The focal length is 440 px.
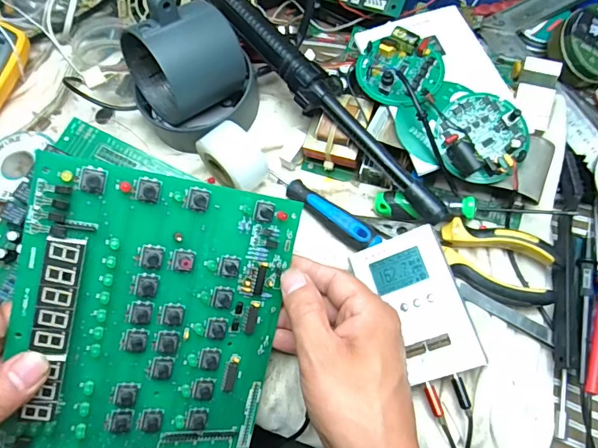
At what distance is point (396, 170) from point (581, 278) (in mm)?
159

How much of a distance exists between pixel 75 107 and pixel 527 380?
462mm

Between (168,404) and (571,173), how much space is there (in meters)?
0.36

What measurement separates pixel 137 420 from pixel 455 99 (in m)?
0.33

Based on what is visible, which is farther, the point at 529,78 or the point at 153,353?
the point at 529,78

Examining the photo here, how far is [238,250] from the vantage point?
0.29 m

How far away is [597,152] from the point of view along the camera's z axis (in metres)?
0.37

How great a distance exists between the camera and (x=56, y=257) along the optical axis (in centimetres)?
24.5

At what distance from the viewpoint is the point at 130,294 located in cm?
27.3

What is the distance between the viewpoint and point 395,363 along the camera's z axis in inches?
9.84

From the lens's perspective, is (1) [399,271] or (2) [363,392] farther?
(1) [399,271]

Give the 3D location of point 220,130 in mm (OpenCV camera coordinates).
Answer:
(-65, -77, 366)

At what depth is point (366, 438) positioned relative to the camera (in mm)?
232

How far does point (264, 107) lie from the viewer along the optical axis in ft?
1.41

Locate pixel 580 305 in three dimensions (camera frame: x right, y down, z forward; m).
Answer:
(0.206, 0.060, 0.320)

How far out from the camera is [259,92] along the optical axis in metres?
0.43

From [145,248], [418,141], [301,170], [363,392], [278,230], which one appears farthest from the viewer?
[301,170]

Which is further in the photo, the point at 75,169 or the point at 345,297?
the point at 345,297

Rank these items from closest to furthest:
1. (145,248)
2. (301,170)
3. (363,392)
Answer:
(363,392)
(145,248)
(301,170)

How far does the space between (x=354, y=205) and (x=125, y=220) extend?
191mm

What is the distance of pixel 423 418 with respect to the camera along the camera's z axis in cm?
30.8

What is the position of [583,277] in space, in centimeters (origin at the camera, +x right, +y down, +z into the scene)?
(21.2, 4.0, 32.4)

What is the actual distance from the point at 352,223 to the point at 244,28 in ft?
0.63
